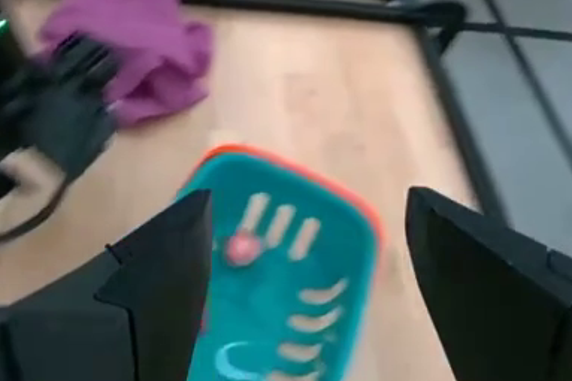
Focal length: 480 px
> What about the small round pink toy fruit at pixel (245, 244), within 0.5 metres of the jaw tips? Return a boolean.
True
